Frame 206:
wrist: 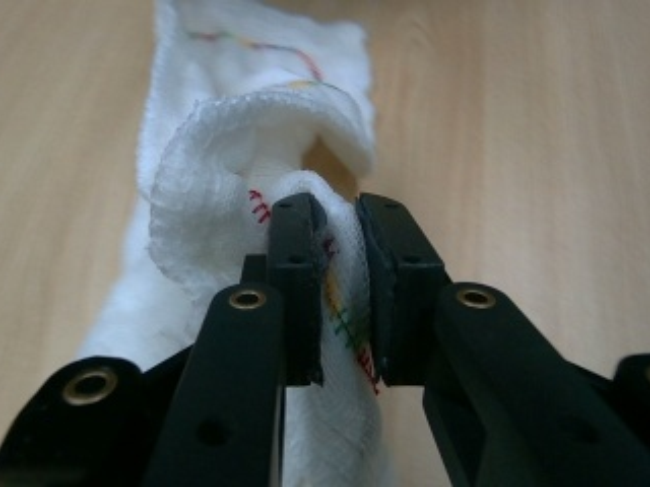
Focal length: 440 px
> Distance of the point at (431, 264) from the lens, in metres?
0.082 meters
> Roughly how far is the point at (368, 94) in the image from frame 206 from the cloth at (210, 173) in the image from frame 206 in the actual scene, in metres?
0.126 meters
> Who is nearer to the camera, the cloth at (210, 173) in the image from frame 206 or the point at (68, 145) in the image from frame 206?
the cloth at (210, 173) in the image from frame 206
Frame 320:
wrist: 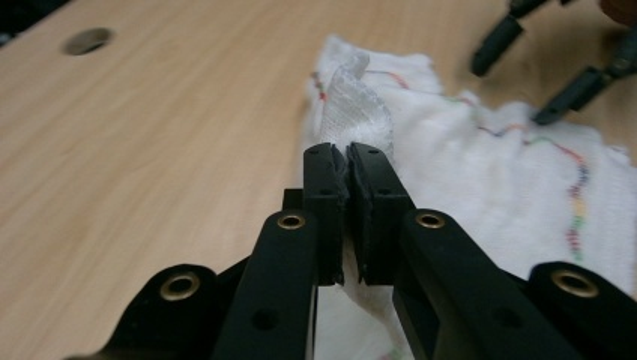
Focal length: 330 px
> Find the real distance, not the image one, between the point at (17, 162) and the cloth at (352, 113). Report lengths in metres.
0.252 meters
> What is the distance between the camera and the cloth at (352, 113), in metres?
0.146 meters
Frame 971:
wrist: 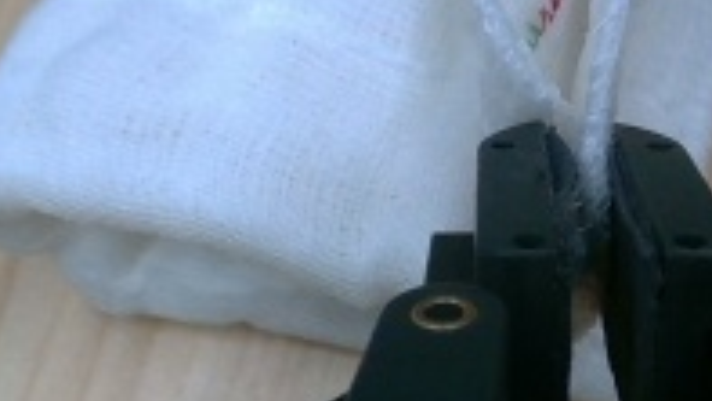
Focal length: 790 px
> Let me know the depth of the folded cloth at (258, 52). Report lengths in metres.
0.137 meters
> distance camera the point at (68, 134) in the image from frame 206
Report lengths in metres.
0.225 meters
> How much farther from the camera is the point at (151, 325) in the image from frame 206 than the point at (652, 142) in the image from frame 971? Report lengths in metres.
0.067 meters
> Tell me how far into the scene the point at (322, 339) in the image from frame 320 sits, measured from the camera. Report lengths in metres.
0.153 meters
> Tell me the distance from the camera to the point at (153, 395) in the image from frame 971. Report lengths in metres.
0.155 meters
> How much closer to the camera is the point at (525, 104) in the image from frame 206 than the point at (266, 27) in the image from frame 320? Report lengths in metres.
0.111 meters
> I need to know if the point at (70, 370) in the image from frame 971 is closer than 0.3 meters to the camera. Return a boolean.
true
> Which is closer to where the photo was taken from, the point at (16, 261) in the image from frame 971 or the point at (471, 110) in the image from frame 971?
the point at (471, 110) in the image from frame 971
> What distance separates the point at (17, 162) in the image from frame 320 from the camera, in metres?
0.236 meters
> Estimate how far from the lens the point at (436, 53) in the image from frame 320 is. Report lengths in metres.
0.273 meters
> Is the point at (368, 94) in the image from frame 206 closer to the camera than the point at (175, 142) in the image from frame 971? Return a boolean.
false
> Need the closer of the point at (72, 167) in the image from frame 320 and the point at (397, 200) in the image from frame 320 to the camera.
the point at (397, 200) in the image from frame 320
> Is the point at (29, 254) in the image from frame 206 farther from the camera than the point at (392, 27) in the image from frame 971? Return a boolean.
true
